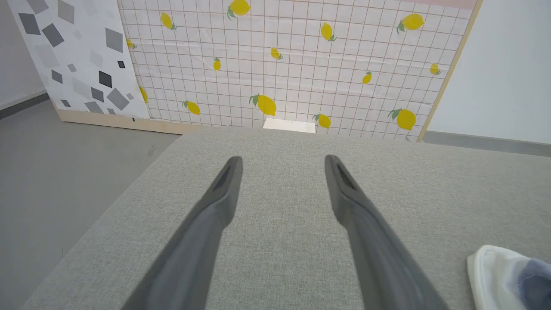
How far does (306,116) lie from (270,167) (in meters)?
0.606

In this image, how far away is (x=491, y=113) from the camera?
3.024 feet

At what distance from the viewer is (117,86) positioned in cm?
90.0

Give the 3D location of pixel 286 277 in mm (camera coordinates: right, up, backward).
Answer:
(11, -111, -178)

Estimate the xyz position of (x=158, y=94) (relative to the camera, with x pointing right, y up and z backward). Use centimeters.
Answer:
(-49.4, 22.7, -90.0)

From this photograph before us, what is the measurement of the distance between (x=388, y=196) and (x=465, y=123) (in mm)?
1055

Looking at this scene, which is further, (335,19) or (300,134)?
(335,19)

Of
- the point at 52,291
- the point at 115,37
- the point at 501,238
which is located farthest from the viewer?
the point at 115,37

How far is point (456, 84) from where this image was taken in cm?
87.9

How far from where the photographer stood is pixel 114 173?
0.783 meters

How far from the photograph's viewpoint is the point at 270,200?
0.249 meters

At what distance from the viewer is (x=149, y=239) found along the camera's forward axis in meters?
0.212

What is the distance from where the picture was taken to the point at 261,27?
2.355 ft

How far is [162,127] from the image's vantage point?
989mm

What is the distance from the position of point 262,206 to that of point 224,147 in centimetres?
14.9

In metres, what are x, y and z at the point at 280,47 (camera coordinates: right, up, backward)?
(0.024, 0.354, -0.744)

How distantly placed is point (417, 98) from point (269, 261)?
0.846m

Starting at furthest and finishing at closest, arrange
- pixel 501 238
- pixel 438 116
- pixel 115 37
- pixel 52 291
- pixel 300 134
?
pixel 438 116 → pixel 115 37 → pixel 300 134 → pixel 501 238 → pixel 52 291

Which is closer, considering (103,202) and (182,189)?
(182,189)

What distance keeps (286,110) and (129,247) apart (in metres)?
0.736

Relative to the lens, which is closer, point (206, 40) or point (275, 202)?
point (275, 202)

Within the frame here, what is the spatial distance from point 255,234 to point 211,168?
0.133 m

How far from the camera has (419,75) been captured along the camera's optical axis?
0.733 m
